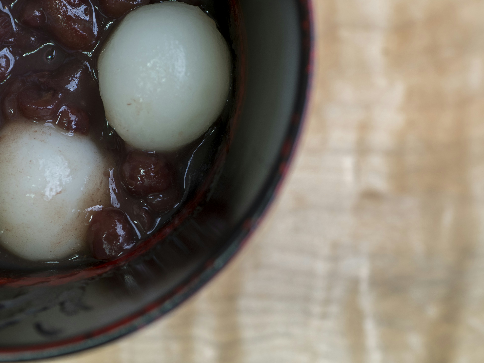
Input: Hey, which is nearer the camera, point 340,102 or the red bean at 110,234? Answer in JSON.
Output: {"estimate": "red bean at 110,234"}
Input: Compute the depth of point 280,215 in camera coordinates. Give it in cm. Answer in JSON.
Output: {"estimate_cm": 14}
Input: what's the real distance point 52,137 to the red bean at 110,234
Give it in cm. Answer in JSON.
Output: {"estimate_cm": 2}
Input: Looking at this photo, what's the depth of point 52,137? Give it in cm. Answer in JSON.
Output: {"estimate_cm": 13}
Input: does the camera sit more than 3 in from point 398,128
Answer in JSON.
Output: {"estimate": true}
